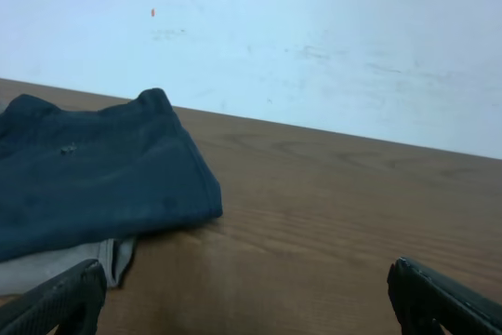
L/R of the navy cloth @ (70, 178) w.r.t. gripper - left
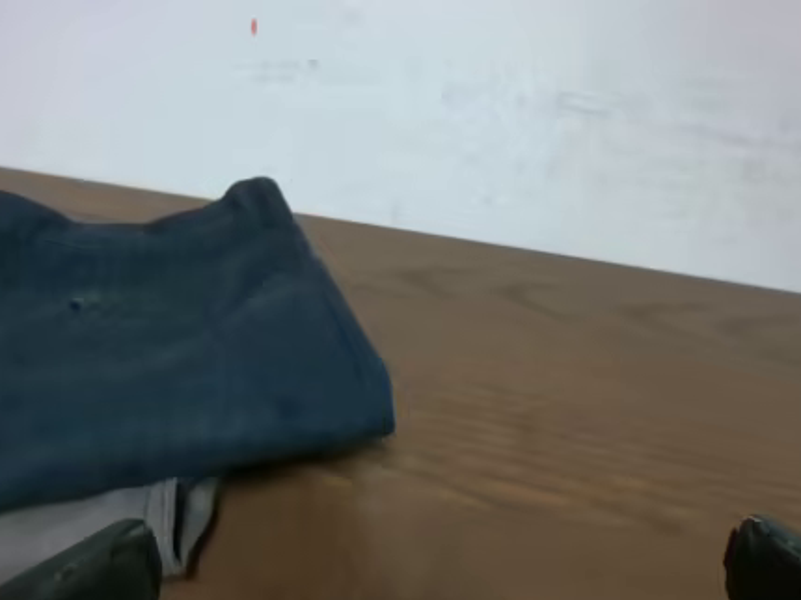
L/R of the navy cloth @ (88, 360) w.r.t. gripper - left
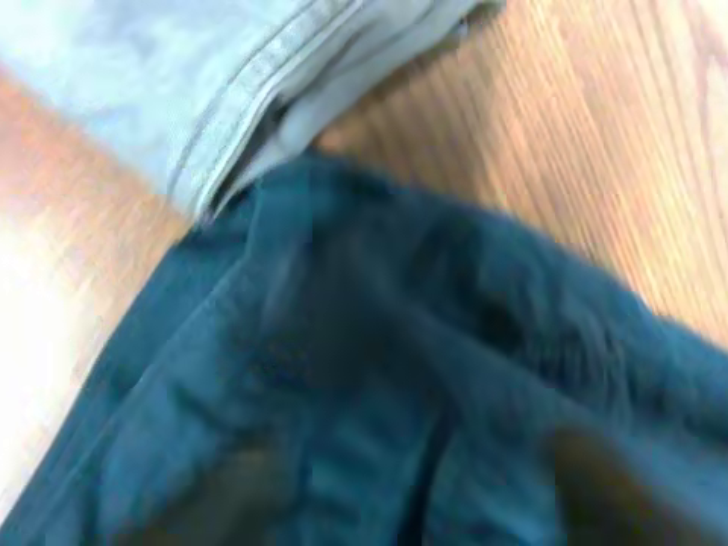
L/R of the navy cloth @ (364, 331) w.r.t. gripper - left
